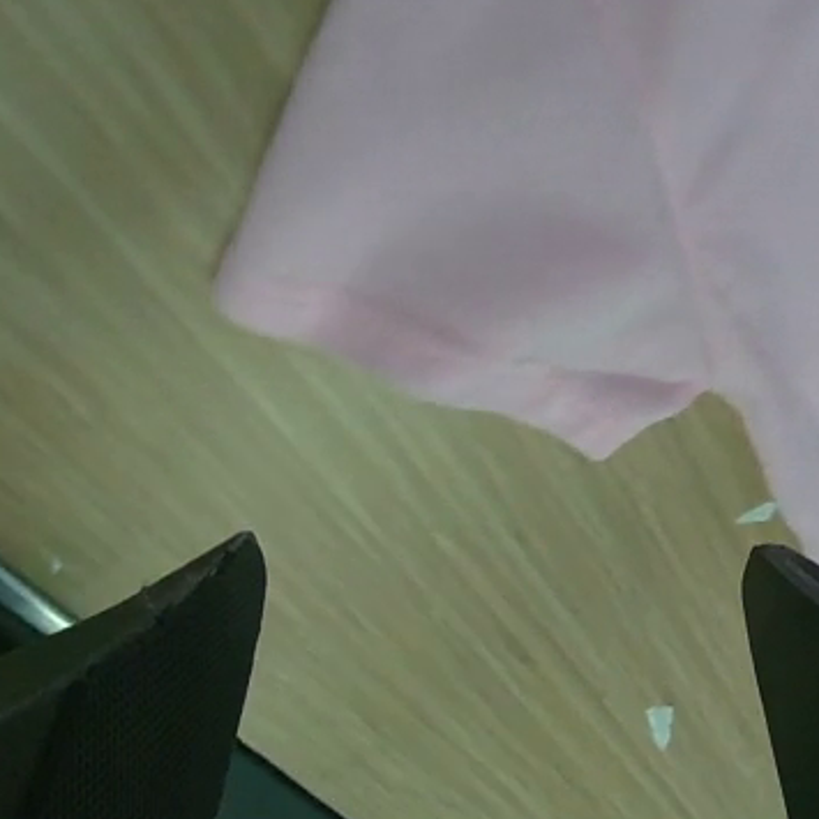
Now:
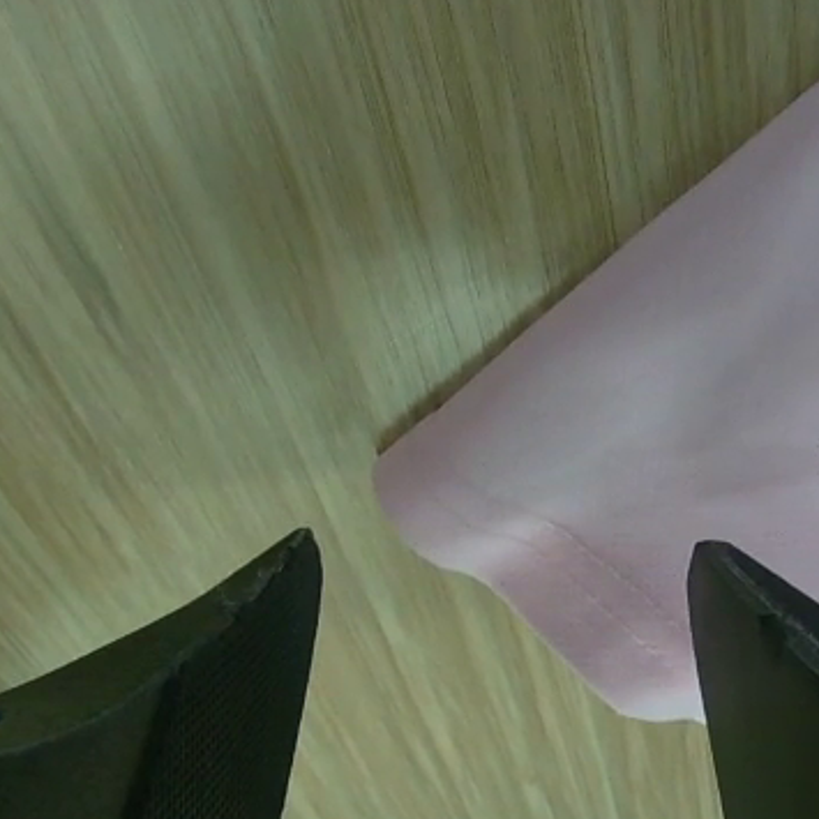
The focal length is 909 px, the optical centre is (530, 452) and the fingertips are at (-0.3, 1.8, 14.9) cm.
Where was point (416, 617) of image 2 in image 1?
[291, 406]
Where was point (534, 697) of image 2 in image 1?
[400, 447]
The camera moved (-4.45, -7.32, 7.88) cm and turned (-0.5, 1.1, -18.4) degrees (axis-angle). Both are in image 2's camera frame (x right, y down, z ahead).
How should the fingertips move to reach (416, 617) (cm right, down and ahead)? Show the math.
In image 1: (291, 406)
Lens distortion: small
Corrected for the turn = (291, 406) rotated by (0.5, -1.1, 18.4) degrees = (301, 322)
Shift in y = 322 - 617 = -295 px
Pixels from centre = 322 - 452 = -130 px
Depth = (focal length * move down - pixels from centre * move ahead) / shift = (909 * (-7.32) - (-130) * 7.88) / (-295) = (-6653.88 - (-1024.4)) / (-295) = -5629.48 / (-295) = 19.1 cm
Right of the camera = (x - centre x) * depth / focal length = (416 - 530) * 19.1 / 909 = -2.4 cm
Down from the camera = (y - centre y) * depth / focal length = (617 - 452) * 19.1 / 909 = 3.5 cm
Offset = (right, down, depth) - fingertips = (-2.4, 3.5, 19.1) - (-0.3, 1.8, 14.9) = (-2.1, 1.7, 4.2) cm
Would closing now pinch that exact spot? no
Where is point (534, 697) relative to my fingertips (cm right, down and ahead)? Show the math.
In image 1: (400, 447)
Lens distortion: small
Corrected for the turn = (400, 447) rotated by (0.5, -1.1, 18.4) degrees = (392, 395)
Shift in y = 395 - 697 = -302 px
Pixels from centre = 395 - 452 = -57 px
Depth = (focal length * move down - pixels from centre * move ahead) / shift = (909 * (-7.32) - (-57) * 7.88) / (-302) = (-6653.88 - (-449.16)) / (-302) = -6204.72 / (-302) = 20.5 cm
Right of the camera = (x - centre x) * depth / focal length = (534 - 530) * 20.5 / 909 = 0.1 cm
Down from the camera = (y - centre y) * depth / focal length = (697 - 452) * 20.5 / 909 = 5.5 cm
Offset = (right, down, depth) - fingertips = (0.1, 5.5, 20.5) - (-0.3, 1.8, 14.9) = (0.4, 3.7, 5.6) cm
Would closing now pinch that exact spot? no
